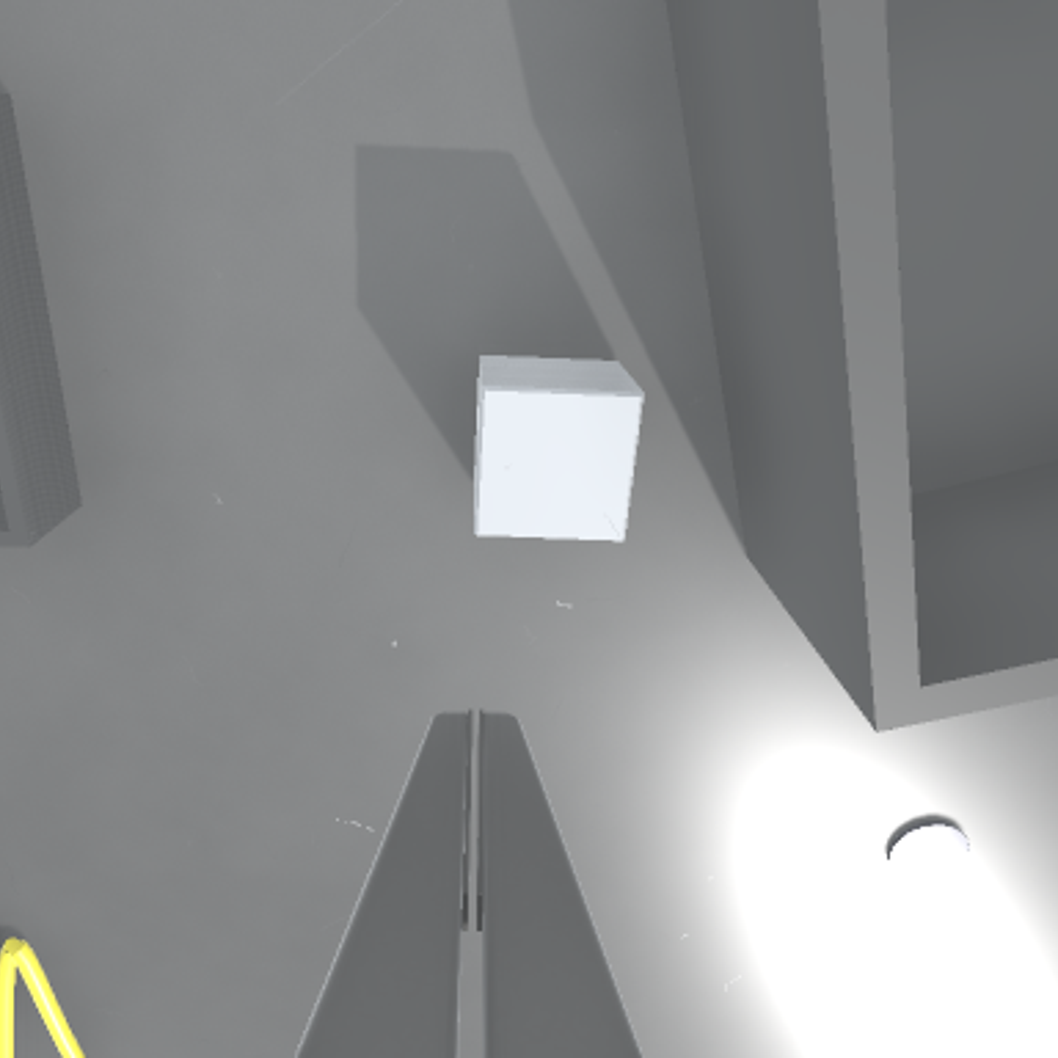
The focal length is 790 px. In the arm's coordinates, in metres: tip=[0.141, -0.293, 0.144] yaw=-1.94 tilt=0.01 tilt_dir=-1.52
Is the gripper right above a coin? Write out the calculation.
Coin: at (927, 852)
Spot straight below the gripper: (474, 488)
Offset right in the image: about 0.145 m
Offset up in the image: about -0.120 m
Image right, in the arm's axes = (cos(yaw), sin(yaw)) = (cos(-1.94), sin(-1.94)) = (-0.361, -0.933)
Image up, in the arm's axes = (-sin(yaw), cos(yaw)) = (0.933, -0.361)
Move = offset right * image right + offset up * image up = 0.145 * (-0.361, -0.933) + (-0.120) * (0.933, -0.361) = (-0.164, -0.092) m
Target = tip + move = (0.141, -0.293) + (-0.164, -0.092) = (-0.023, -0.385) m
Length of the move = sqrt((-0.164)^2 + (-0.092)^2) = 0.188 m
Lined up (within 0.02 m)? 0.188 >= 0.02, so no
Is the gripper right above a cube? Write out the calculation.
Cube: at (555, 447)
Spot straight below the gripper: (474, 488)
Offset right in the image: about 0.016 m
Offset up in the image: about 0.021 m
Image right, in the arm's axes = (cos(yaw), sin(yaw)) = (cos(-1.94), sin(-1.94)) = (-0.361, -0.933)
Image up, in the arm's axes = (-sin(yaw), cos(yaw)) = (0.933, -0.361)
Move = offset right * image right + offset up * image up = 0.016 * (-0.361, -0.933) + 0.021 * (0.933, -0.361) = (0.014, -0.023) m
Target = tip + move = (0.141, -0.293) + (0.014, -0.023) = (0.155, -0.316) m
Length of the move = sqrt(0.014^2 + (-0.023)^2) = 0.027 m
Lined up (within 0.02 m)? 0.027 >= 0.02, so no
